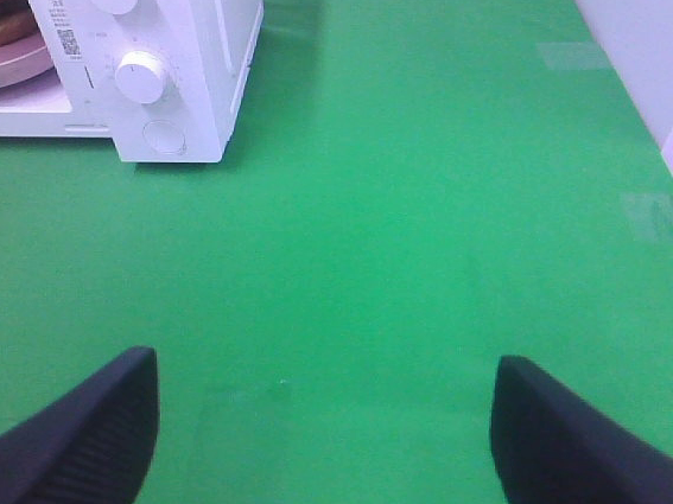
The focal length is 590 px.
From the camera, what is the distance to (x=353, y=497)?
352 mm

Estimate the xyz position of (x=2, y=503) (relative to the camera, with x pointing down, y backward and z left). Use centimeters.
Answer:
(2.6, -6.2, 3.4)

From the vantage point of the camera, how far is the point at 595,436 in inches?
3.65

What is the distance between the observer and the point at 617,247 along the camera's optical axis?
47.6 cm

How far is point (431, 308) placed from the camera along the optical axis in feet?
1.439

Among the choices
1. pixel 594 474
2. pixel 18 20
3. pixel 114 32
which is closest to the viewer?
pixel 594 474

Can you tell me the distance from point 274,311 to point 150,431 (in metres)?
0.325

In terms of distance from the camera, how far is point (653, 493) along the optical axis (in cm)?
7.7

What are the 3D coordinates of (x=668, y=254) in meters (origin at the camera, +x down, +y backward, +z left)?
(0.002, -0.471, -0.260)

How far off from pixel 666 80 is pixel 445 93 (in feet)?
0.664

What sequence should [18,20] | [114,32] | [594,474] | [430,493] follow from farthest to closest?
[18,20] → [114,32] → [430,493] → [594,474]

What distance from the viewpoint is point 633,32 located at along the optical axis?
61.0 cm

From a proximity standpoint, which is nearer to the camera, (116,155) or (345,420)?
(345,420)

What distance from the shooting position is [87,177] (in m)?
0.537

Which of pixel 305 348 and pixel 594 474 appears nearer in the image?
pixel 594 474

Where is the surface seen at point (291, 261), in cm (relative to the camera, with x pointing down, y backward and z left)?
(0.7, -47.0, 3.6)

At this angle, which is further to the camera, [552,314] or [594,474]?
[552,314]

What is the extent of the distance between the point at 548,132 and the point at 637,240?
0.147m

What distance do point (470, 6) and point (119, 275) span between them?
54.7 centimetres

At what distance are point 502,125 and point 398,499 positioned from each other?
1.238 ft

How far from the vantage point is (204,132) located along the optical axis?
0.495 meters

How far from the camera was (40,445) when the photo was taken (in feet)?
0.251

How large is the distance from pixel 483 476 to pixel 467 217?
216 mm
